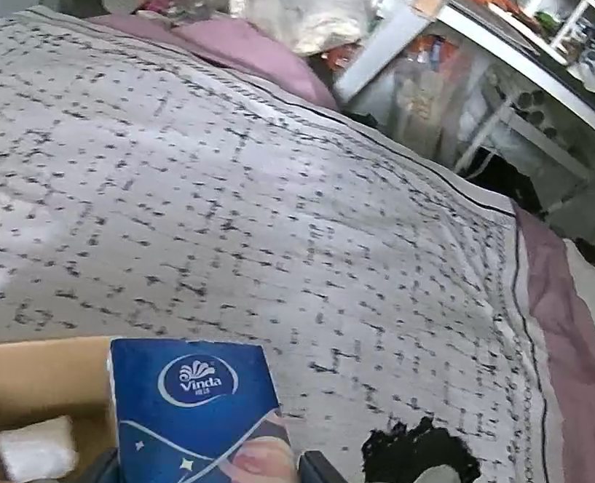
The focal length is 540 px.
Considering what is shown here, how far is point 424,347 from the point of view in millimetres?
485

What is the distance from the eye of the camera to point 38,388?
25.9cm

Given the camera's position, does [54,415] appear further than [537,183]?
No

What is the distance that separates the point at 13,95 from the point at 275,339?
1.197 feet

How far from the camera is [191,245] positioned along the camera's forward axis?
0.457 m

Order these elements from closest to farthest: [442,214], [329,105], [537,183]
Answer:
1. [442,214]
2. [329,105]
3. [537,183]

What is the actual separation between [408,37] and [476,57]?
496mm

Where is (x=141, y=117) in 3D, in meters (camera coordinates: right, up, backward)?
(-0.161, 0.136, -0.553)

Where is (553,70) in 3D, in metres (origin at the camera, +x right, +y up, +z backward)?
(0.400, 0.275, -0.745)

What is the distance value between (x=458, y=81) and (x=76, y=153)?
2.666 ft

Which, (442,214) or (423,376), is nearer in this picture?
(423,376)

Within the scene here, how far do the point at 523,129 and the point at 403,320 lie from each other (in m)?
0.742

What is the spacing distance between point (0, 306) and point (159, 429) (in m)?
0.270

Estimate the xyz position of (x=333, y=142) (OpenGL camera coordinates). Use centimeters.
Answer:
(4.6, 12.5, -67.6)

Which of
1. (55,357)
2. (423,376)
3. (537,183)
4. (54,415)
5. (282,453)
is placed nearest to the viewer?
(282,453)

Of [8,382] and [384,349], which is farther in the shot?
[384,349]

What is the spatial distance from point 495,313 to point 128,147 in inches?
17.45

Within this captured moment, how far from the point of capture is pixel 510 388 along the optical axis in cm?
51.2

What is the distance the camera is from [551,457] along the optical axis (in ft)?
1.592

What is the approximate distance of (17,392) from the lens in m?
0.254

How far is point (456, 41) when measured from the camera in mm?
1022

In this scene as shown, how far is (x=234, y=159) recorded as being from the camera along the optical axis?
0.577 metres

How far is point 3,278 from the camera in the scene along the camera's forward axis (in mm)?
351
